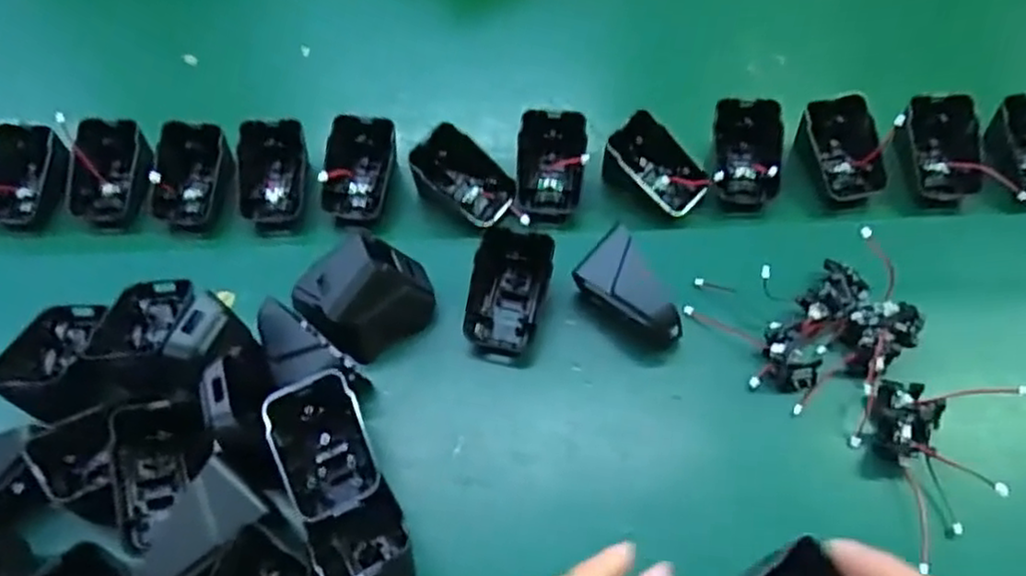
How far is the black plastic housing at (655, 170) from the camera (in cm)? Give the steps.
Opposite edges: (613, 132), (691, 210)
Physical size ≈ 7.2 cm
Apparent size = sqrt((691 - 613)^2 + (210 - 132)^2) = 110 px
Focal length ≈ 720 px
Depth = focal length * physical size / apparent size = 720 * 7.2 / 110 = 47.1 cm
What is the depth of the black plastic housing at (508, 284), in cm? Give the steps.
Opposite edges: (518, 231), (498, 355)
Physical size ≈ 7.3 cm
Apparent size = sqrt((518 - 498)^2 + (355 - 231)^2) = 126 px
Depth = focal length * physical size / apparent size = 720 * 7.3 / 126 = 41.7 cm
